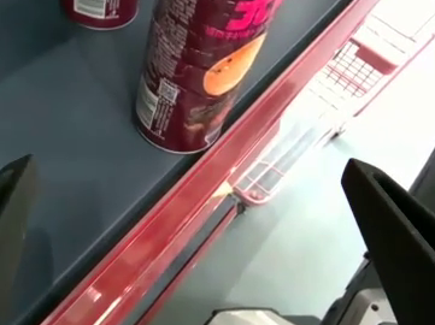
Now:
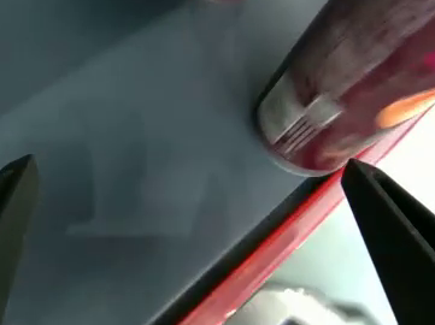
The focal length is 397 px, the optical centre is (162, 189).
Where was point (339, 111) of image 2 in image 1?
[178, 85]
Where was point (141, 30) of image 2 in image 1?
[36, 57]
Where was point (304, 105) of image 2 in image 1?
[155, 88]
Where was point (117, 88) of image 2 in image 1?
[18, 101]
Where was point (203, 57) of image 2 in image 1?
[89, 72]
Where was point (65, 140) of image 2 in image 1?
out of view
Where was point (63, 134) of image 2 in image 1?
out of view
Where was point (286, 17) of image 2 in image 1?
hidden
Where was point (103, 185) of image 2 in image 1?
hidden
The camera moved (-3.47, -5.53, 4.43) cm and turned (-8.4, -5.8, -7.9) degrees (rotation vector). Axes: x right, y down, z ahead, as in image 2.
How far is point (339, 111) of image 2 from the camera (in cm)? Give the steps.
Match in image 1: (178, 85)
Lens distortion: small
Without the rotation = (178, 85) rotated by (8.4, 5.8, 7.9) degrees = (240, 25)
Parallax in x = 240 − 339 = -99 px
Pixels from centre = 240 − 162 = 78 px
Depth = (focal length × move right − pixels from centre × move ahead) ÷ parallax = (397 × (-3.47) − 78 × 4.43) ÷ (-99) = (-1377.59 − 345.54) ÷ (-99) = -1723.13 ÷ (-99) = 17.4 cm
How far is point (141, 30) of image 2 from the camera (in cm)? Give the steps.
Match in image 1: (36, 57)
Lens distortion: small
Without the rotation = (36, 57) rotated by (8.4, 5.8, 7.9) degrees = (96, -21)
Parallax in y = -21 − 30 = -51 px
Pixels from centre = -21 − 189 = -210 px
Depth = (focal length × move down − pixels from centre × move ahead) ÷ parallax = (397 × (-5.53) − (-210) × 4.43) ÷ (-51) = (-2195.41 − (-930.3)) ÷ (-51) = -1265.11 ÷ (-51) = 24.8 cm
